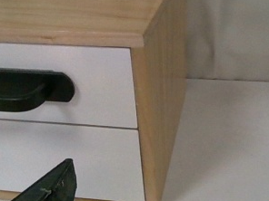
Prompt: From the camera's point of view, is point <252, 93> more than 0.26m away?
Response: yes

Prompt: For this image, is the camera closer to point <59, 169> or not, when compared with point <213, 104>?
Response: yes

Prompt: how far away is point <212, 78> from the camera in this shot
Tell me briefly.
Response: Looks like 0.624m.

